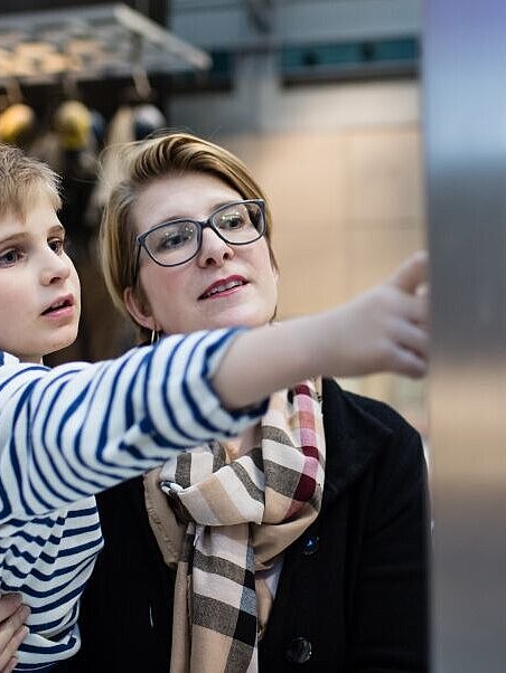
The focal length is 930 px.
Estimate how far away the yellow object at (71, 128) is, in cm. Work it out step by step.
Opposite edges: (74, 100), (74, 150)
Actual size ≈ 26.3 cm
Size in the image = 150 − 100 = 50 px
Depth = focal length × actual size / size in the image = 930 × 26.3 / 50 = 489.2 cm
